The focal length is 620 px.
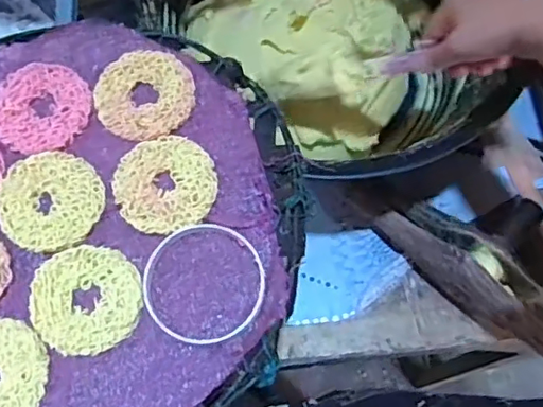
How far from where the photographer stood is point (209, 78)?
0.513m

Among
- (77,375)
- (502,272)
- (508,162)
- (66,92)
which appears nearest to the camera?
(77,375)

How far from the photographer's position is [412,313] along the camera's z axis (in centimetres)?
65.5

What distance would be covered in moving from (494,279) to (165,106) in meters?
0.363

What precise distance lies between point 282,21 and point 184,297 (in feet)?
1.134

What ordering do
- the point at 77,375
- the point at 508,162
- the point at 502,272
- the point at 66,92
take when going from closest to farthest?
the point at 77,375, the point at 66,92, the point at 502,272, the point at 508,162

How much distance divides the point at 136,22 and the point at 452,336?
0.455 meters

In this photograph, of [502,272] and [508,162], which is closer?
[502,272]

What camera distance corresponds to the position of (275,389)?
1.294 metres

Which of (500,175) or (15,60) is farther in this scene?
(500,175)

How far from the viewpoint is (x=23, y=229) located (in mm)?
469

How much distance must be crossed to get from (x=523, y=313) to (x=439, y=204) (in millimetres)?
173

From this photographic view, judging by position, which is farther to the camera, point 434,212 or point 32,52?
point 434,212

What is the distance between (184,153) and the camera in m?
0.487

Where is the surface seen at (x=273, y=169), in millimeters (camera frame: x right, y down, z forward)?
(1, -27, 494)

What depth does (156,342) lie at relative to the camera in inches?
17.39

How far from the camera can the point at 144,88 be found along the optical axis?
0.513 meters

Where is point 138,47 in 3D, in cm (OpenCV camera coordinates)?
(-11.4, -13.4, 52.9)

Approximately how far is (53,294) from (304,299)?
29.2 centimetres

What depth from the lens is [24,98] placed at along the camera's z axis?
50.6 centimetres

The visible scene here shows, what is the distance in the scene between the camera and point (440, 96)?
2.389 feet

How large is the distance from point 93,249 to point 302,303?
0.891 feet

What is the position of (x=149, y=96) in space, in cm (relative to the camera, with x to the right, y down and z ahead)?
(-10.1, -8.8, 50.9)
